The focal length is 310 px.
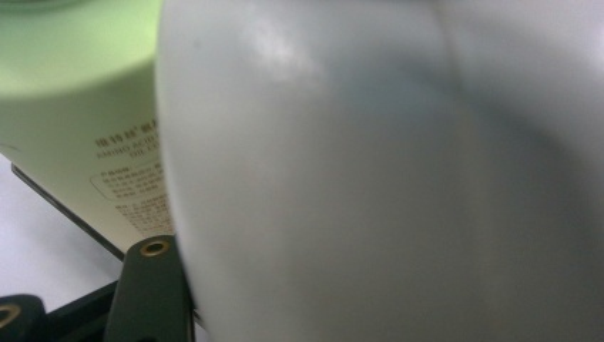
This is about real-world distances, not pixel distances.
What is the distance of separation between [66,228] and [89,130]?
21.5cm

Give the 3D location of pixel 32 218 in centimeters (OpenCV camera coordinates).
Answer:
(-21.7, 3.9, 24.7)

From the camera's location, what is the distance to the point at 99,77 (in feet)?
0.249

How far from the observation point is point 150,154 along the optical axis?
82 millimetres

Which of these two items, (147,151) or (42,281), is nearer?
(147,151)

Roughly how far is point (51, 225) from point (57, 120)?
0.732 ft

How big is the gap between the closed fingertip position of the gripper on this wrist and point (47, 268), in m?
0.235

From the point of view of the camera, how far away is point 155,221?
0.332 feet

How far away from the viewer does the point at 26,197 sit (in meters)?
0.258

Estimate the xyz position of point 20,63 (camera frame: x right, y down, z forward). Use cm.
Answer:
(-6.6, -2.5, 7.3)

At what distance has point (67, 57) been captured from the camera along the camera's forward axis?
0.075 metres

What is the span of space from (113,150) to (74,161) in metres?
0.011

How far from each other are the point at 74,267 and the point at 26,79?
20.8 centimetres

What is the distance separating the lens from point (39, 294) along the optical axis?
0.707ft

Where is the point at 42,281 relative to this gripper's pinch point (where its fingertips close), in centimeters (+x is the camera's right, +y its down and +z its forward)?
(-19.5, 7.3, 10.8)

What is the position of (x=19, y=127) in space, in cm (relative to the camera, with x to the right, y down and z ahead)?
(-7.2, -1.1, 7.8)

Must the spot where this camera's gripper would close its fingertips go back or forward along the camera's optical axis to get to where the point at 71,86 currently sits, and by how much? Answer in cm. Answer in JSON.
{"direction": "back", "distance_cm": 3.8}

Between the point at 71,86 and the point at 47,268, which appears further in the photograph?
the point at 47,268

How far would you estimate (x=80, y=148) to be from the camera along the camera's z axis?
0.086 m

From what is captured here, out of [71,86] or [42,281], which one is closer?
[71,86]

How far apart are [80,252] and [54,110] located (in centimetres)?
20.6

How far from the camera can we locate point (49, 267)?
22.7cm

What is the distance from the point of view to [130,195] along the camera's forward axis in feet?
0.282

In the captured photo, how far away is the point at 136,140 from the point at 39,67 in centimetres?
2.6
